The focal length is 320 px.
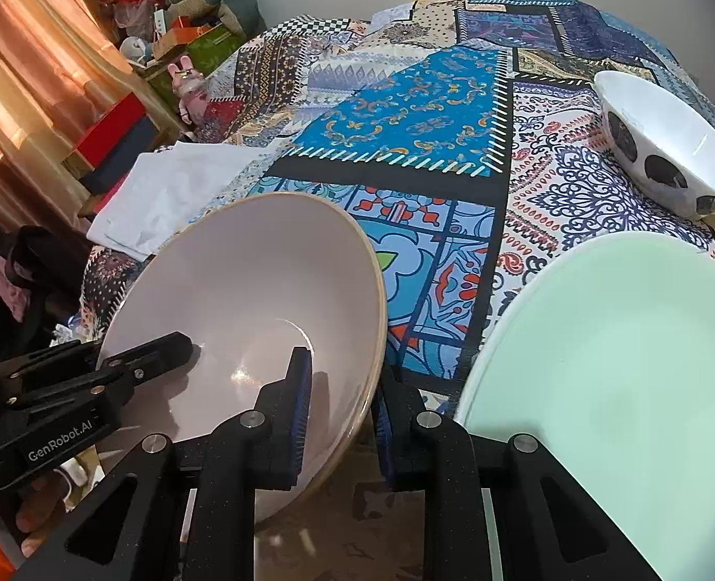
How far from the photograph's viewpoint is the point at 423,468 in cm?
6.7

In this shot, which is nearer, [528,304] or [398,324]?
[528,304]

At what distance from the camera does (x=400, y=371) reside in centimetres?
14.2

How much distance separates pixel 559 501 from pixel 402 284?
0.129 m

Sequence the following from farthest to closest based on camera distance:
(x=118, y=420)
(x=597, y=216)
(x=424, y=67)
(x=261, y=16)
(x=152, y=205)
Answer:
(x=261, y=16) → (x=152, y=205) → (x=424, y=67) → (x=597, y=216) → (x=118, y=420)

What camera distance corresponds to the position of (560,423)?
0.095 m

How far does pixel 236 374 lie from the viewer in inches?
6.07

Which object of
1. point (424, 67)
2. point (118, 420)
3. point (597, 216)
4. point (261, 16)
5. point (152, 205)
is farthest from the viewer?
point (261, 16)

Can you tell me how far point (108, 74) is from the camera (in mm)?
891

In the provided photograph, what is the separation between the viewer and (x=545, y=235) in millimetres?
148

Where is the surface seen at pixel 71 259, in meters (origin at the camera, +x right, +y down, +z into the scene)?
(-1.280, -0.131, 1.005)

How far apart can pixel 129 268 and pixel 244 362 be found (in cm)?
44.5

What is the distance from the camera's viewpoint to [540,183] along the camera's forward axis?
17.3cm

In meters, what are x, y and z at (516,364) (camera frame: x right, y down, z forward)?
(0.056, 0.026, 0.100)

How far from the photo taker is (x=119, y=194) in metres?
0.556

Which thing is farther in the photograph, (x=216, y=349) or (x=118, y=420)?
(x=216, y=349)

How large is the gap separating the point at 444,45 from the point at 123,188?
728mm

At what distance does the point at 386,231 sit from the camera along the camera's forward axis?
0.188 m

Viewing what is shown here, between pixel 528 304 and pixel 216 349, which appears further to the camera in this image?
pixel 216 349

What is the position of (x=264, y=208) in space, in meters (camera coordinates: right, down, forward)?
(-0.047, -0.042, 0.155)

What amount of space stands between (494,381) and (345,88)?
485mm

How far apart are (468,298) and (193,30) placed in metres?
1.554

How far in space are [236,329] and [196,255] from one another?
0.048 metres
